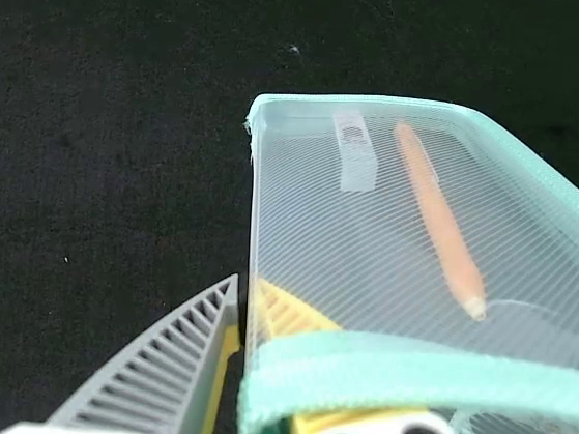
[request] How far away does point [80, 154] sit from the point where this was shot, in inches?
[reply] About 12.6 in
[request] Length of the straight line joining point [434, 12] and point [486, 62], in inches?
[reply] About 2.1 in
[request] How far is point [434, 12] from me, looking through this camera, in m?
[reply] About 0.328 m
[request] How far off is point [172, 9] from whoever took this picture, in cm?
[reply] About 35.6 cm
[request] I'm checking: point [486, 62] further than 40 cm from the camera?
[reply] No
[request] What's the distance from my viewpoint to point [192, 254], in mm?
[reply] About 281 mm
